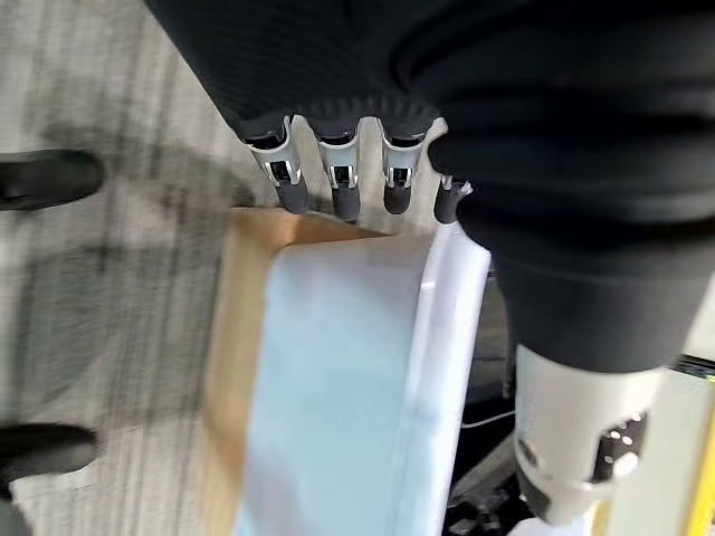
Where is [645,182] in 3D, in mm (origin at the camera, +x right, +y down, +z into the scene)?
(35, -13, 44)

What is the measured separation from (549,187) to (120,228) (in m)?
0.56

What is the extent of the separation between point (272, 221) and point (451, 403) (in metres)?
0.32

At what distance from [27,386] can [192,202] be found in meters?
0.33

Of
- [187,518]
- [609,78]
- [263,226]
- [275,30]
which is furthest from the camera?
[187,518]

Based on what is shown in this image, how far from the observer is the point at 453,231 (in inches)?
6.23

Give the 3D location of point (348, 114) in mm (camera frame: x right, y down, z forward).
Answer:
(-4, -43, 86)

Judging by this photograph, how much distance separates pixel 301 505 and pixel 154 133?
1.595 feet

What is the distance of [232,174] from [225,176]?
0.038ft

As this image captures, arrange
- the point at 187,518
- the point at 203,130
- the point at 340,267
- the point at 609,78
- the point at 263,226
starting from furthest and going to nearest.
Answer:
the point at 187,518
the point at 203,130
the point at 263,226
the point at 340,267
the point at 609,78

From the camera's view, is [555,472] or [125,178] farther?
[125,178]

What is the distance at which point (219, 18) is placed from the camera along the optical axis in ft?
0.20

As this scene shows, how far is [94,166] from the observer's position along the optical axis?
0.45 meters

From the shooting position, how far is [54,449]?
1.547 feet

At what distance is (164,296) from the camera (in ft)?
1.67

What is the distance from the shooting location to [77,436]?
0.49 meters

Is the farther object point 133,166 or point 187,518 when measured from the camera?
point 187,518

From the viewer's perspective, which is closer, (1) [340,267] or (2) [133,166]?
(1) [340,267]

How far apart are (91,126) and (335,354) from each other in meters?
0.46

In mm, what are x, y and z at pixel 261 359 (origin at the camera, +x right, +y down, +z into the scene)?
(-111, 77, 375)

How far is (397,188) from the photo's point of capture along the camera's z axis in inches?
6.56

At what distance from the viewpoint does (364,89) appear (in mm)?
75

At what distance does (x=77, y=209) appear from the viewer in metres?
0.46
